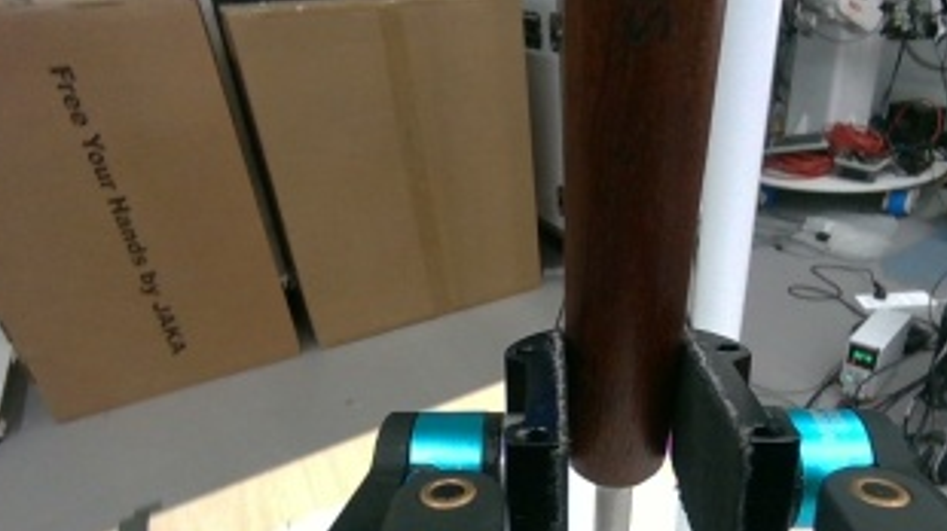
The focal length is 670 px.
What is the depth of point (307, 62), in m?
1.599
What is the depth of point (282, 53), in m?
1.567
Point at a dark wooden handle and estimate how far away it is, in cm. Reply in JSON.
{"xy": [639, 59], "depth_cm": 7.4}
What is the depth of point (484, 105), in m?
1.865
